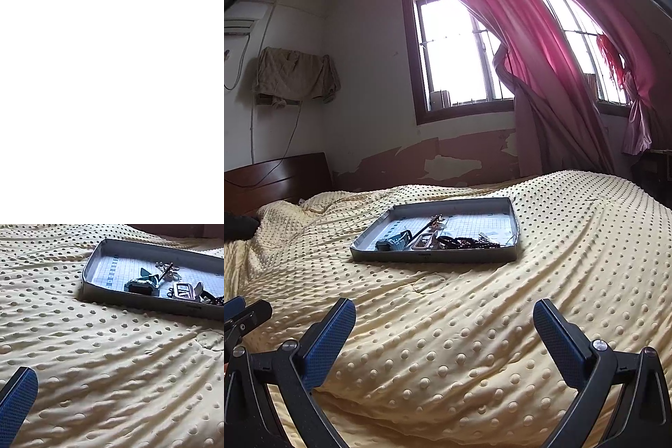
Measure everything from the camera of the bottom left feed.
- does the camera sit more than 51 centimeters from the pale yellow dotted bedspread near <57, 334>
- No
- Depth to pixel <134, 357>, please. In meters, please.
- 0.270 meters, roughly.
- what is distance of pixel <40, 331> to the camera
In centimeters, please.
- I'd say 27.5 centimeters.
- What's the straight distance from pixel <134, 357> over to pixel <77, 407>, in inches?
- Estimated: 3.5 inches.
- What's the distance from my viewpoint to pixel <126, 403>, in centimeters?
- Roughly 23.0 centimeters from the viewpoint.
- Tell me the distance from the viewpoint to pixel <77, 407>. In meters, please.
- Estimated at 0.215 meters.
